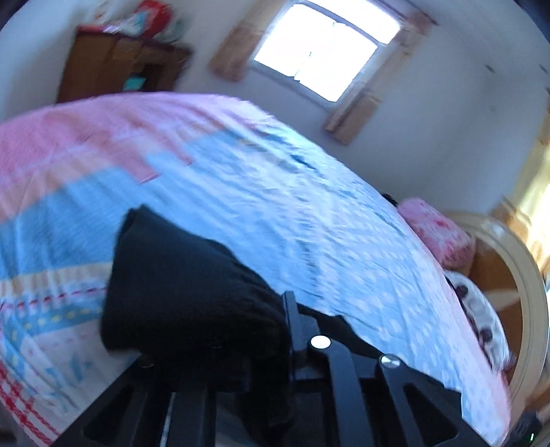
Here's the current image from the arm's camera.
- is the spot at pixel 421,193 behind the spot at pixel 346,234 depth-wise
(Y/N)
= Y.
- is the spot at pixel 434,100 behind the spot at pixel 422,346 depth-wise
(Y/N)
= Y.
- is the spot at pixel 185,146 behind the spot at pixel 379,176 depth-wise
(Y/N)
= N.
